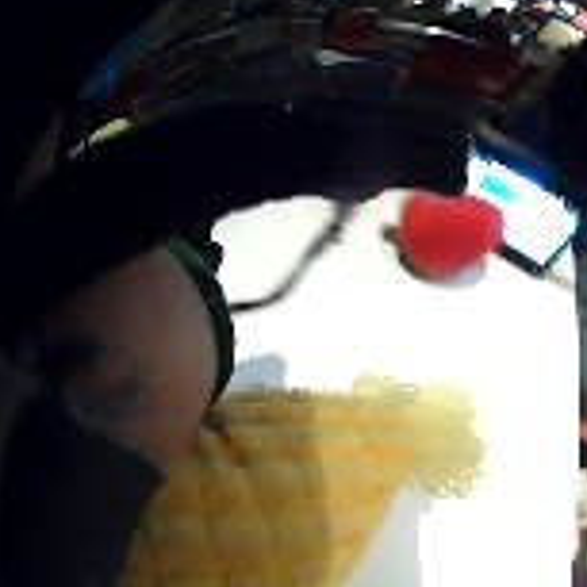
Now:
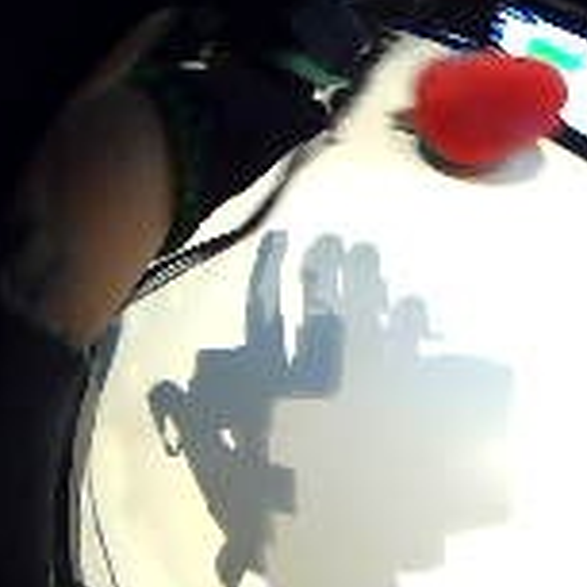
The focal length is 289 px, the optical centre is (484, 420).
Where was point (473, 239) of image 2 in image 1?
[437, 329]
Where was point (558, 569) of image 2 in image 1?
[506, 574]
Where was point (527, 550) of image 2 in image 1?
[479, 556]
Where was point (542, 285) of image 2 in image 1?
[483, 362]
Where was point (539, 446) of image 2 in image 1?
[483, 474]
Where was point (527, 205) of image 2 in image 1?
[474, 305]
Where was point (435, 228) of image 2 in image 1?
[411, 320]
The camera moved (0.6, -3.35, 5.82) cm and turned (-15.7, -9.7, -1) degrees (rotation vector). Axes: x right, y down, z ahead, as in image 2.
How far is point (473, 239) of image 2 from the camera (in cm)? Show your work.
Match in image 1: (437, 329)
Lens distortion: too large to triangulate
Depth ≈ 14.6 cm
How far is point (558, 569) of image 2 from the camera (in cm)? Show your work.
Match in image 1: (506, 574)
Lens distortion: too large to triangulate
Depth ≈ 16.4 cm
